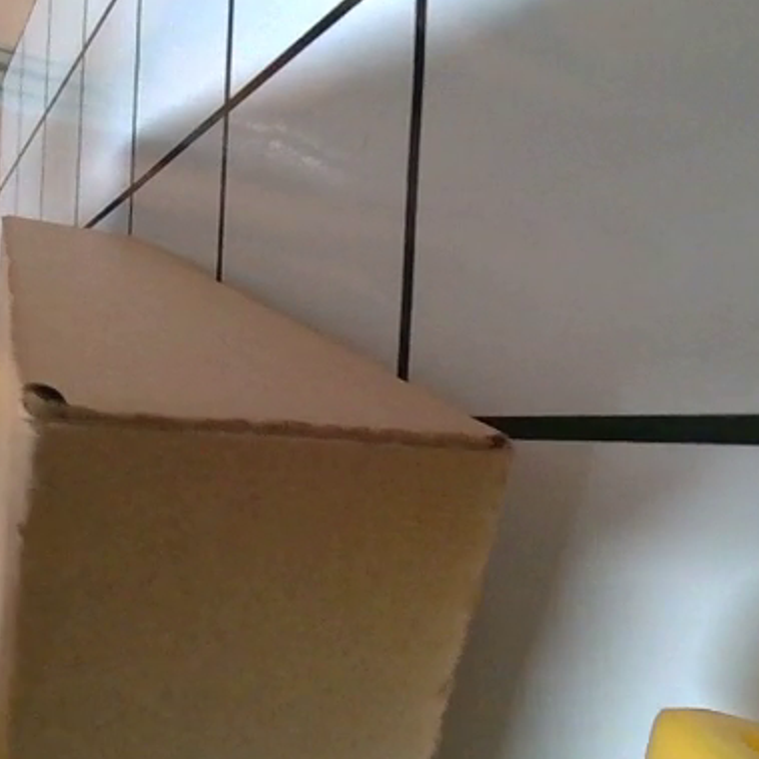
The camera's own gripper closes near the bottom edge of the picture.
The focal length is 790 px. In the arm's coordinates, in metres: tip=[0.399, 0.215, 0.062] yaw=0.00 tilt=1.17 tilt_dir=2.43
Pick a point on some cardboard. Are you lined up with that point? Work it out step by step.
Cardboard: pixel (237, 525)
Where the gripper would land if it went straight down: (603, 719)
Gap right in the picture ≈ 0.004 m
Gap up in the picture ≈ 0.026 m
Picture right, in the arm's axes = (cos(yaw), sin(yaw)) = (cos(0.00), sin(0.00)) = (1.000, 0.000)
Picture up, in the arm's axes = (-sin(yaw), cos(yaw)) = (0.000, 1.000)
Move = gap right × picture right + gap up × picture up = 0.004 × (1.000, 0.000) + 0.026 × (0.000, 1.000) = (0.004, 0.026) m
New position = tip + move = (0.399, 0.215) + (0.004, 0.026) = (0.403, 0.241) m
Distance to move = √(0.004² + 0.026²) = 0.026 m
Lined up (within 0.02 m)? 0.026 ≥ 0.02, so no
